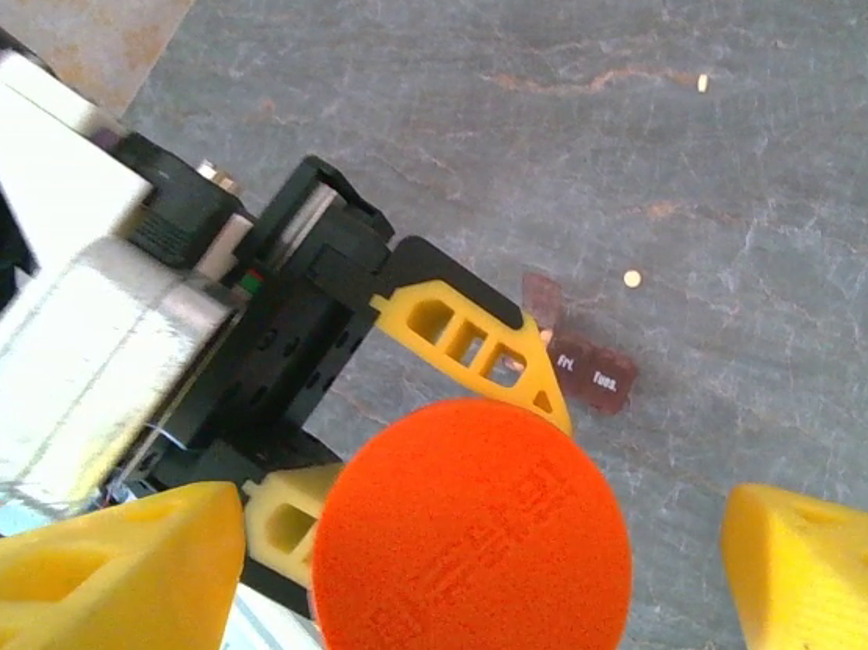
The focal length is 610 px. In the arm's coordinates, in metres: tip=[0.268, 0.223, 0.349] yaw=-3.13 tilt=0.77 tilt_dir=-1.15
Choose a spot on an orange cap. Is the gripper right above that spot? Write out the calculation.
Orange cap: pixel (473, 536)
Where the gripper would land: (484, 512)
Offset right in the image ≈ 0.000 m
Offset up in the image ≈ -0.003 m
Image right, in the arm's axes = (cos(yaw), sin(yaw)) = (cos(-3.13), sin(-3.13)) = (-1.000, -0.012)
Image up, in the arm's axes = (-sin(yaw), cos(yaw)) = (0.012, -1.000)
Move = offset right * image right + offset up * image up = 0.000 * (-1.000, -0.012) + (-0.003) * (0.012, -1.000) = (0.000, 0.003) m
New position = tip + move = (0.268, 0.223) + (0.000, 0.003) = (0.268, 0.226) m
Distance to move = sqrt(0.000^2 + 0.003^2) = 0.003 m
Lined up (within 0.02 m)? 0.003 < 0.02, so yes
